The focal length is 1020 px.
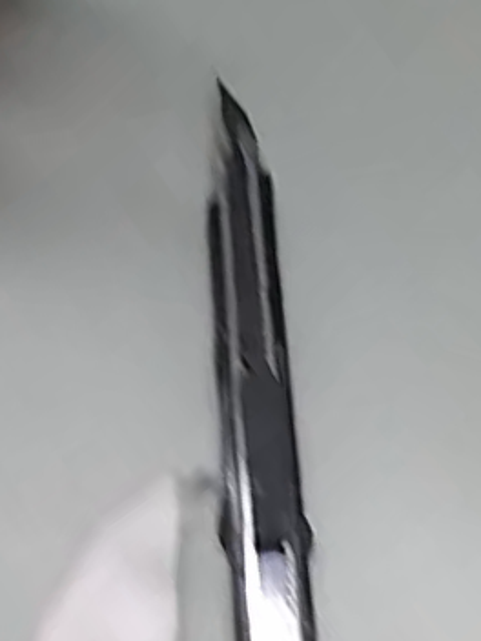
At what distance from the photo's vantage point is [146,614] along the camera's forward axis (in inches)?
6.97

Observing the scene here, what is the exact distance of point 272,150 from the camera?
9.20 inches

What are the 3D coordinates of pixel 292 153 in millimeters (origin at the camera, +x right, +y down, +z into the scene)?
(12, -37, 234)

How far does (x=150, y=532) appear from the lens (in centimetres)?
18.1

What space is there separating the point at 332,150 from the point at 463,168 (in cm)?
3.2

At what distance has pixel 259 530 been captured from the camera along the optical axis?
0.19 metres

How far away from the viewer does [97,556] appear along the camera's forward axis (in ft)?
0.59

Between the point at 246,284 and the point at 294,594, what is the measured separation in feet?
0.22

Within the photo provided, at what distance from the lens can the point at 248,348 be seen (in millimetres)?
210

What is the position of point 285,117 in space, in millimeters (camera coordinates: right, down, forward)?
(10, -46, 240)

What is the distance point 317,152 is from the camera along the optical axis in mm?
236

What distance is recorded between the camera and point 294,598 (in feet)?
0.61

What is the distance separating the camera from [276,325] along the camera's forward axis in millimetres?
211

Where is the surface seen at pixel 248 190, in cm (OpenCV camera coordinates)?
(0.2, -2.8, 22.8)
